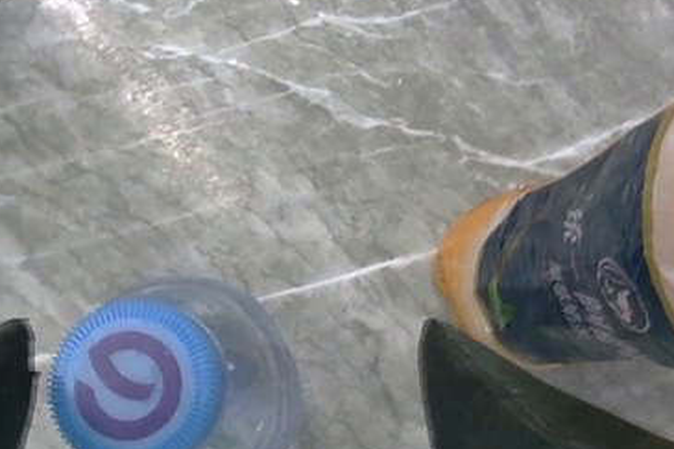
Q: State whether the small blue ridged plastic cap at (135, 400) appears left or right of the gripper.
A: left
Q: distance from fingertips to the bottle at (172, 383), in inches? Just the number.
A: 0.9
